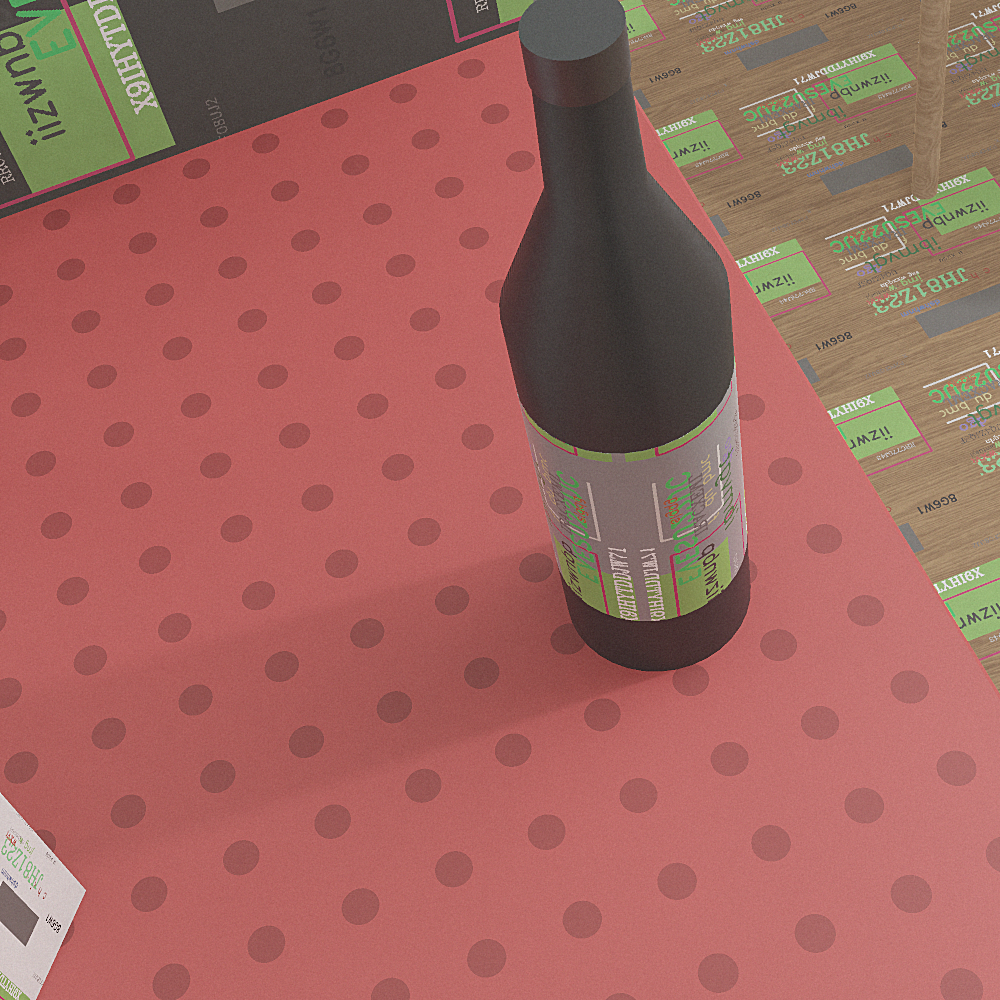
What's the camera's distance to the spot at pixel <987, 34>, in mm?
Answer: About 2086 mm
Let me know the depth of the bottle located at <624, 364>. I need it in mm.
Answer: About 563 mm
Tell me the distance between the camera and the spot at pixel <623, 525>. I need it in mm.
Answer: About 633 mm
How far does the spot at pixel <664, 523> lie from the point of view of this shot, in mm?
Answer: About 633 mm
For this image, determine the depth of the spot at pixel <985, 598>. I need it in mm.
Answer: About 1669 mm
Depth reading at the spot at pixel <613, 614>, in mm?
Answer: About 689 mm
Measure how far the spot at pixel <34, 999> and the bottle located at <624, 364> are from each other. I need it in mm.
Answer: About 336 mm
